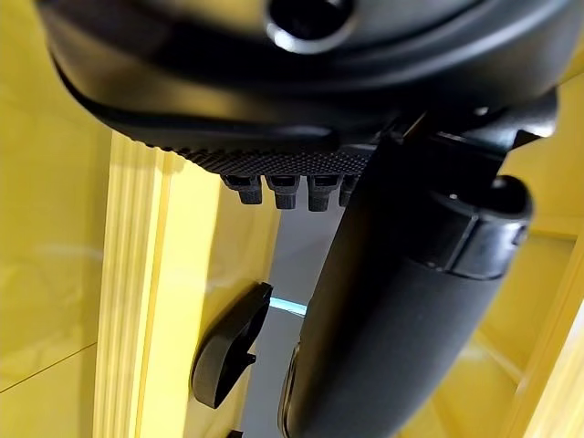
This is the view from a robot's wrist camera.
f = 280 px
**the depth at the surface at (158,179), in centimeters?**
It's about 22.3 cm away.

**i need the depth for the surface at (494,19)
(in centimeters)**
3.6 cm.

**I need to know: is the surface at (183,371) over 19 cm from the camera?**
Yes

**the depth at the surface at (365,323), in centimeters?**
That's 6.1 cm.

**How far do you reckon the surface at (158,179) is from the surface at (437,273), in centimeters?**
Roughly 22.9 cm in a straight line.

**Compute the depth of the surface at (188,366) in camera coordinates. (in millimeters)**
Maybe 351 mm.

